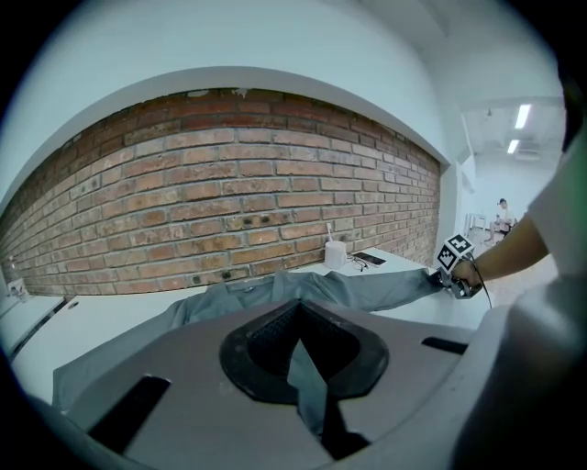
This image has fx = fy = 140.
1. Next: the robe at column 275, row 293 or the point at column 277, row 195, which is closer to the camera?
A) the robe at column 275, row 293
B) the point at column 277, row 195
A
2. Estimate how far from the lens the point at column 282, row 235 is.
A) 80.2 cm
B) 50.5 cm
B
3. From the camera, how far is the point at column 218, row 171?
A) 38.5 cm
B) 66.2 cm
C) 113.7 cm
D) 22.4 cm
A
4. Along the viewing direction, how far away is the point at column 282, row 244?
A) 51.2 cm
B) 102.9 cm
A
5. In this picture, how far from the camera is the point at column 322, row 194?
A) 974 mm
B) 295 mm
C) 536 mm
C
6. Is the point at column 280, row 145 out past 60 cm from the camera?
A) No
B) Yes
A
